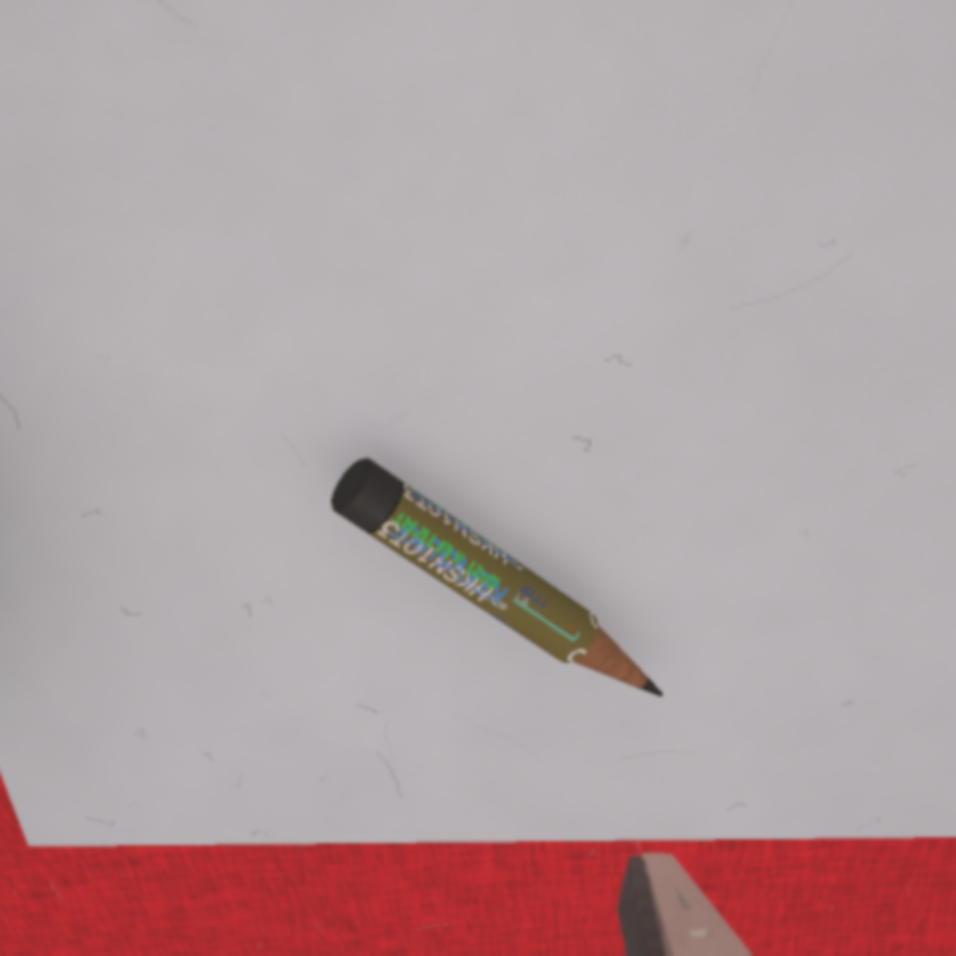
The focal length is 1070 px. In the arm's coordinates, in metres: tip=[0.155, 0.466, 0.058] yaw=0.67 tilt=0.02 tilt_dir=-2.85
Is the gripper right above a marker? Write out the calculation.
Marker: pixel (478, 572)
Where the gripper would land: (341, 365)
Gap right in the image: about 0.034 m
Gap up in the image: about -0.049 m
Image right, in the arm's axes = (cos(yaw), sin(yaw)) = (cos(0.67), sin(0.67)) = (0.784, 0.621)
Image up, in the arm's axes = (-sin(yaw), cos(yaw)) = (-0.621, 0.784)
Move = gap right * image right + gap up * image up = 0.034 * (0.784, 0.621) + (-0.049) * (-0.621, 0.784) = (0.057, -0.017) m
Target = tip + move = (0.155, 0.466) + (0.057, -0.017) = (0.212, 0.449) m
Distance to move = sqrt(0.057^2 + (-0.017)^2) = 0.059 m
Lined up (within 0.02 m)? 0.059 >= 0.02, so no
